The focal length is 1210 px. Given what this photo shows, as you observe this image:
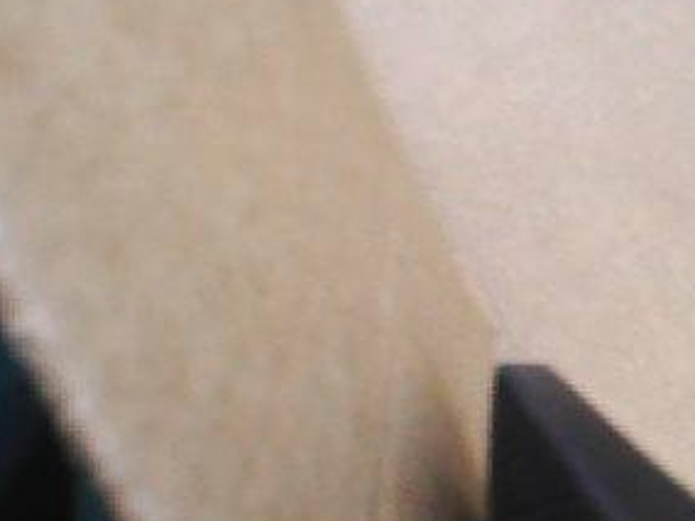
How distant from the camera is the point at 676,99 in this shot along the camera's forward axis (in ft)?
0.576

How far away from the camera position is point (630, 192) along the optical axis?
0.585 ft

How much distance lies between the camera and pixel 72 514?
120 millimetres

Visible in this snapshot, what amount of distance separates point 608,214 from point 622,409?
0.100 ft

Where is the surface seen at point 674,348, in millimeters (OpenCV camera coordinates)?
(48, 13, 186)

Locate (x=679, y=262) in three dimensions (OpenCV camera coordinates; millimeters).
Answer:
(48, 0, 182)

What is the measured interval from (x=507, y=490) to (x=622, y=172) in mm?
75

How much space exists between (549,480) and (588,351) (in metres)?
0.084

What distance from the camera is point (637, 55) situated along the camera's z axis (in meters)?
0.173

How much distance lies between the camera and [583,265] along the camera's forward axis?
7.09 inches

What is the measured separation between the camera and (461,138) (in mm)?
172

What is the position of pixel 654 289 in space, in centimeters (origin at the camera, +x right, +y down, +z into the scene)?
(4.5, 0.4, 18.3)

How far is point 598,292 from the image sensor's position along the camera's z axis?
0.182 metres

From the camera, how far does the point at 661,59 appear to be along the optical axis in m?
0.174

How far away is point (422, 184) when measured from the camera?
17.1 cm
